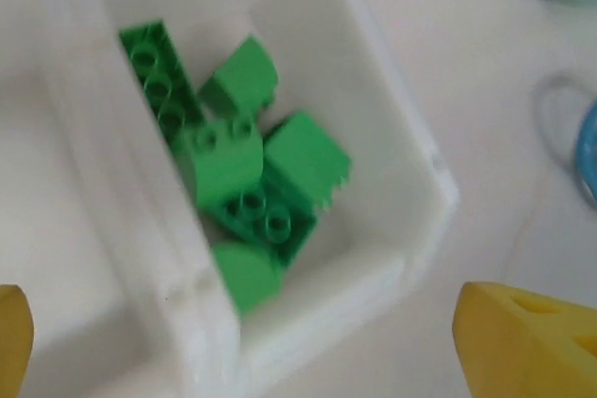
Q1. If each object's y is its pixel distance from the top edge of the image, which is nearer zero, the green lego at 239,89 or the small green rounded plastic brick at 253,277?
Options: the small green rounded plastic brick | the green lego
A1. the green lego

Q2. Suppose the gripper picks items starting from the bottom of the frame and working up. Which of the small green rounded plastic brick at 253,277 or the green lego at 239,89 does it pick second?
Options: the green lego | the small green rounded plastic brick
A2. the green lego

